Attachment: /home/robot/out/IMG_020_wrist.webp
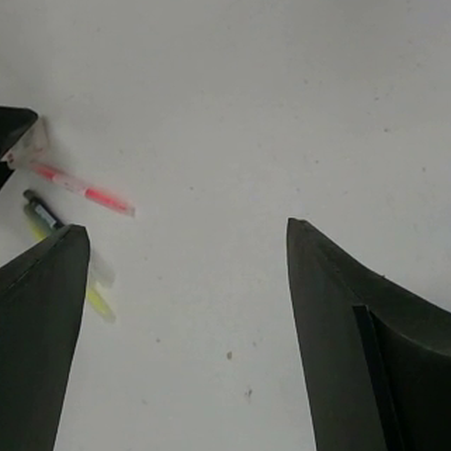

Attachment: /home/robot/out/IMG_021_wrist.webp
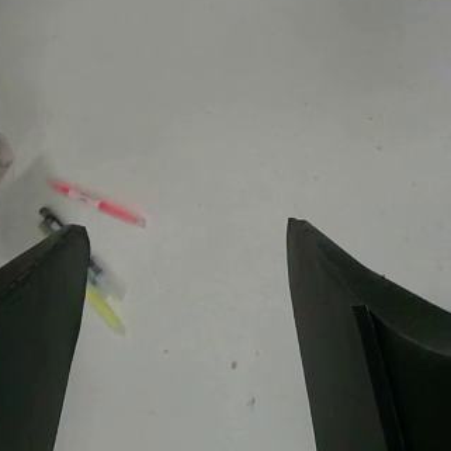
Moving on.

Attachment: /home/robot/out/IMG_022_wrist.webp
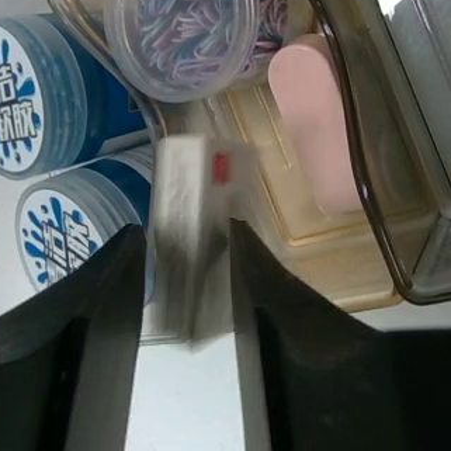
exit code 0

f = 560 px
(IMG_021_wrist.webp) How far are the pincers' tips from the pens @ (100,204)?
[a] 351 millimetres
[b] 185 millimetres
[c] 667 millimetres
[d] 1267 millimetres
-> a
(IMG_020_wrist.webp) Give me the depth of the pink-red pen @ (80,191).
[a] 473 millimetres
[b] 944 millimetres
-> a
